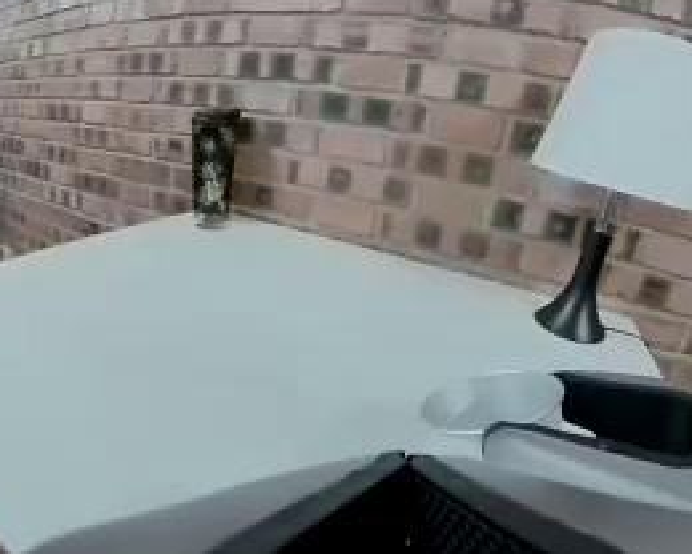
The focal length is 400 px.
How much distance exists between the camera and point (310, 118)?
688 mm

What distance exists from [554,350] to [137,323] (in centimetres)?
47.1

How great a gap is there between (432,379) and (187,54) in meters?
0.81

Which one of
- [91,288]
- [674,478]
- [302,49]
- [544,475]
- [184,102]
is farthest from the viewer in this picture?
[184,102]

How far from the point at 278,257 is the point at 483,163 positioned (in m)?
0.35

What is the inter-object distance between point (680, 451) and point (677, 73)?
1.193 feet

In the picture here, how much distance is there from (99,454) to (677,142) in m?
0.56

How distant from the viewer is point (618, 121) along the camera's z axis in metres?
0.33

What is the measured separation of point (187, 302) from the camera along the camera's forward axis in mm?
459

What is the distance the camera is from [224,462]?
10.29 inches

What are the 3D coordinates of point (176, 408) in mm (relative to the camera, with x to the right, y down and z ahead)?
(-133, 103, 302)

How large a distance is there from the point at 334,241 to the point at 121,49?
728 mm

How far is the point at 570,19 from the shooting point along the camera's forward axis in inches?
18.26

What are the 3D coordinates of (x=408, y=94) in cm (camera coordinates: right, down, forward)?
(9.6, -29.4, 60.3)

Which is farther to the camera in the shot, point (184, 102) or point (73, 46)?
point (73, 46)

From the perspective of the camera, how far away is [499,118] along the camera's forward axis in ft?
1.81

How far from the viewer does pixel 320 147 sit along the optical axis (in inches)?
27.35

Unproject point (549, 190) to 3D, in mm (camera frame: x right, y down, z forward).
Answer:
(307, -132, 552)

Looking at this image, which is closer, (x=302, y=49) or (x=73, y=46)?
(x=302, y=49)

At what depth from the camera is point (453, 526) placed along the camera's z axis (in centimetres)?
8.3

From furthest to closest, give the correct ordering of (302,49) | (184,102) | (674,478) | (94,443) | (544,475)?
(184,102) → (302,49) → (94,443) → (544,475) → (674,478)

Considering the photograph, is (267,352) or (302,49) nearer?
(267,352)

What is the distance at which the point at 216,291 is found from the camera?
0.49 metres
